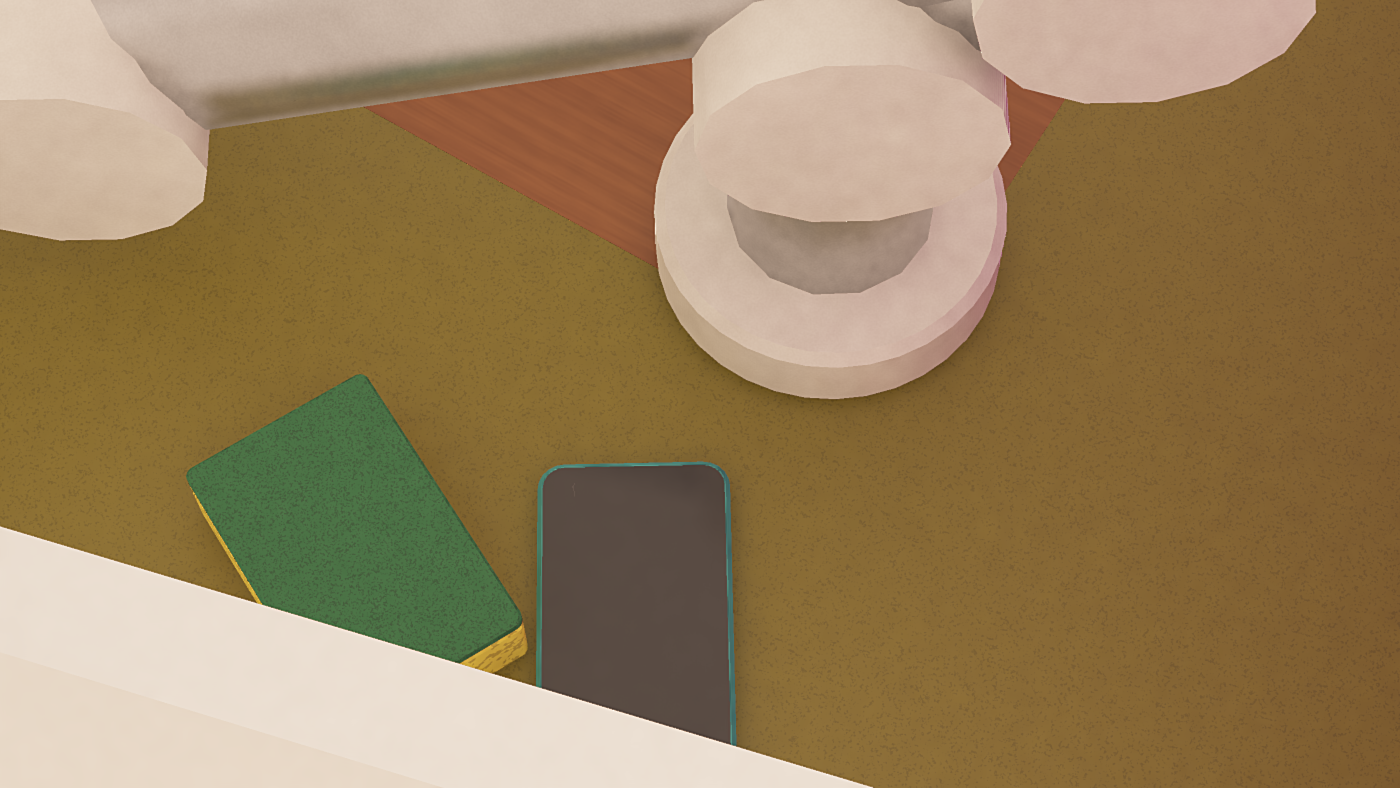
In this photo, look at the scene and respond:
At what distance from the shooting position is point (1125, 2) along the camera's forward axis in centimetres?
77.4

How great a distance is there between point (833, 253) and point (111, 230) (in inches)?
10.16

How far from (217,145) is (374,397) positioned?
0.482 ft

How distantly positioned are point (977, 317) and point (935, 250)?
0.033 meters

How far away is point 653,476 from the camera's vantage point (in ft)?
3.196

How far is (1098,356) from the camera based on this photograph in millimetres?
1002

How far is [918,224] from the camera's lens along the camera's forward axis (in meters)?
0.958

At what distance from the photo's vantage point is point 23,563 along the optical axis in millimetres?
438

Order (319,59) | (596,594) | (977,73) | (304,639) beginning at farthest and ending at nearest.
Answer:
1. (596,594)
2. (319,59)
3. (977,73)
4. (304,639)

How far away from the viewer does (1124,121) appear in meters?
1.044

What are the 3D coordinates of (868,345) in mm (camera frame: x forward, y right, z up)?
(965, 60, 17)

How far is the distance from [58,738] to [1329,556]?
59.9cm

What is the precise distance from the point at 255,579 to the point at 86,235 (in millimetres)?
142

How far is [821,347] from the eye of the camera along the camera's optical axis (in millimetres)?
965

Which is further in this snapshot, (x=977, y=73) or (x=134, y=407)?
(x=134, y=407)

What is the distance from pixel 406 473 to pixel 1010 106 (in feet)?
0.927

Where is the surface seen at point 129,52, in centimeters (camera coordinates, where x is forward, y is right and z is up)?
(89.6, -19.0, 11.4)

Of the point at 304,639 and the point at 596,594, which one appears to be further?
the point at 596,594

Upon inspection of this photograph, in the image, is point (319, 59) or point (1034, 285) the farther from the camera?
point (1034, 285)

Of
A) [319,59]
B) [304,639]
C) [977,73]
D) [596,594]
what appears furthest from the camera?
[596,594]

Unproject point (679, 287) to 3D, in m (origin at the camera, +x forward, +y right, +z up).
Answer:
(0.980, -0.007, 0.039)

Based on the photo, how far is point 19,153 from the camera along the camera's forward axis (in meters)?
0.910

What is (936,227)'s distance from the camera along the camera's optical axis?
98.5 centimetres
